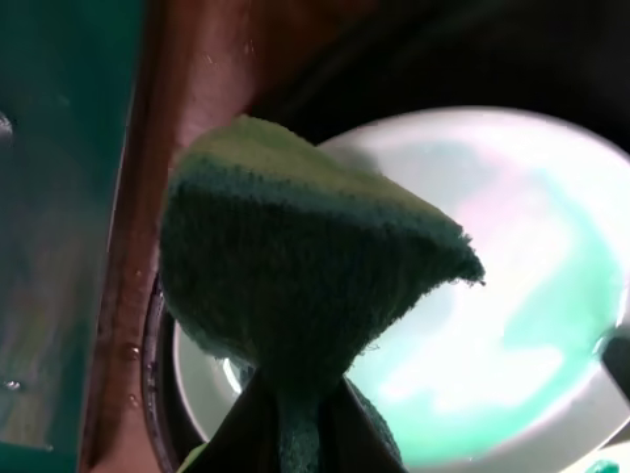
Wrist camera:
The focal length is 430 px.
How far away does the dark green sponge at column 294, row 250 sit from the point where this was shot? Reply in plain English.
3.0 inches.
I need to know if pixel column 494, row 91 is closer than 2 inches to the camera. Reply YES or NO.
NO
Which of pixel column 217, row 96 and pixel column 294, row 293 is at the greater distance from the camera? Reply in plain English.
Pixel column 217, row 96, it's more distant.
